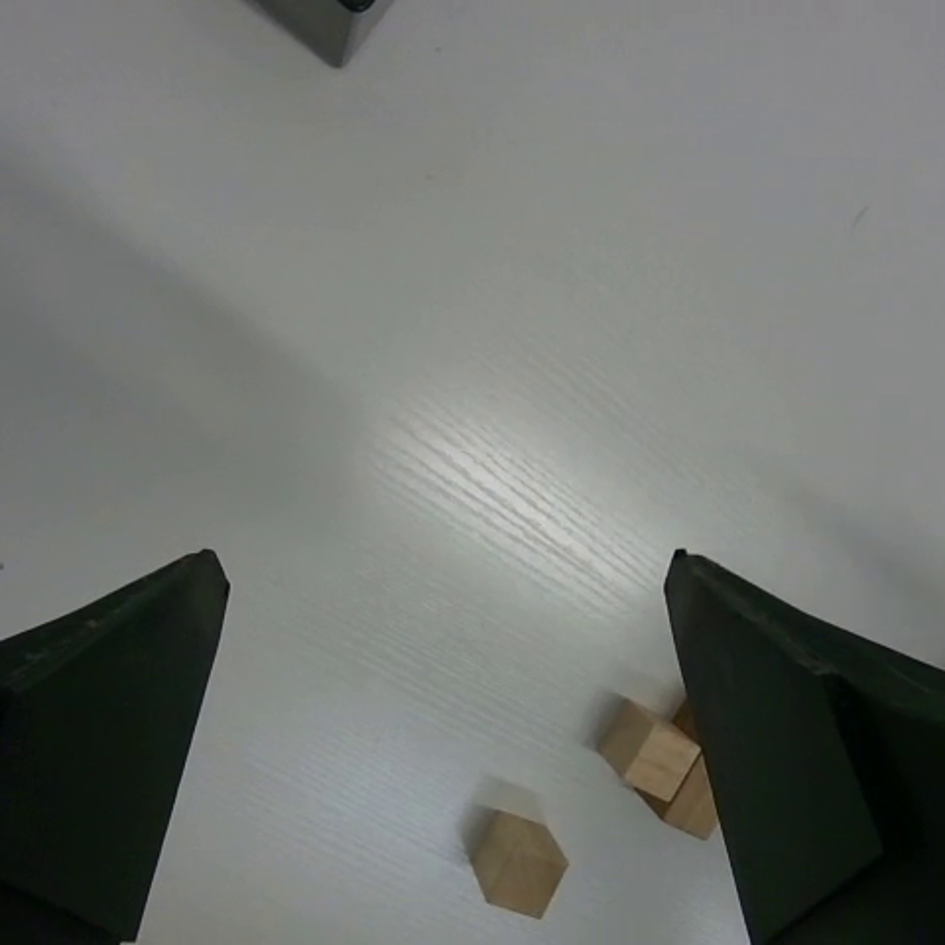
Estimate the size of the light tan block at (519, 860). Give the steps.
Actual size ≈ 4.0 cm
Opposite edges: (497, 906), (538, 824)
Size in the image = √((538 - 497)² + (906 - 824)²) = 92 px
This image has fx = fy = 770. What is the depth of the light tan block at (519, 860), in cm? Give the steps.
Distance = focal length × actual size / size in the image = 770 × 4.0 / 92 = 33.5 cm
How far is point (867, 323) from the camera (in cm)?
38.0
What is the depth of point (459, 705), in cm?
35.1
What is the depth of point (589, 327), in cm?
34.4
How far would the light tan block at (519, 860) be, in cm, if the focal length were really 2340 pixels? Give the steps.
Distance = focal length × actual size / size in the image = 2340 × 4.0 / 92 = 101.7 cm
